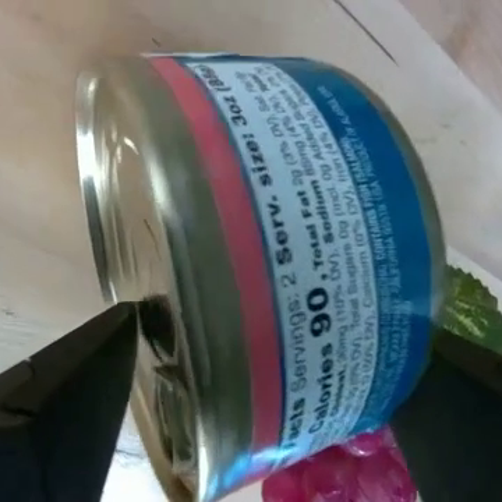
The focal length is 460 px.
Euclidean distance, fingertips → the blue-and-red labelled tin can?
A. 55 mm
B. 81 mm
A.
